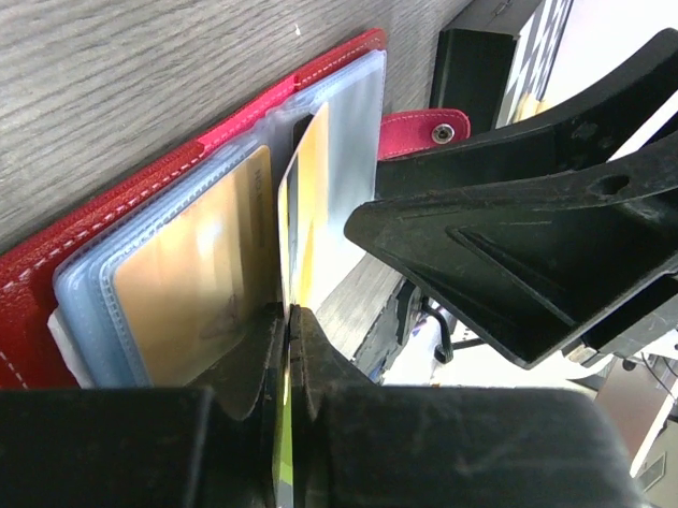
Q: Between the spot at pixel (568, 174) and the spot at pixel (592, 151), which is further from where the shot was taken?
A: The spot at pixel (592, 151) is further away.
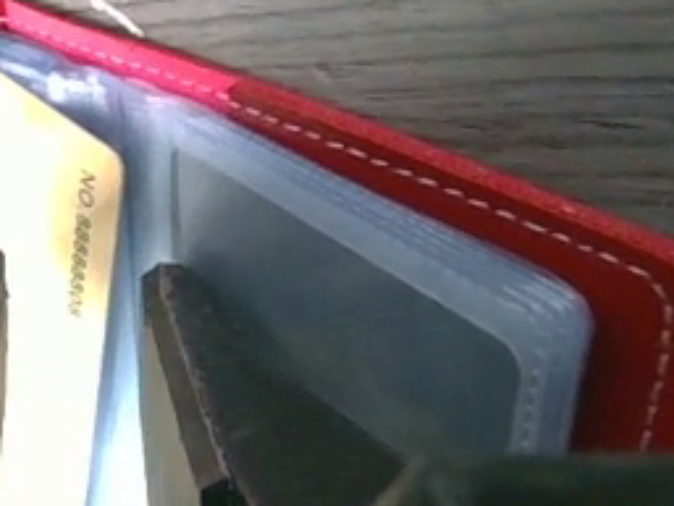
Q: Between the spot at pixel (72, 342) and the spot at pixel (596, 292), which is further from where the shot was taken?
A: The spot at pixel (72, 342) is further away.
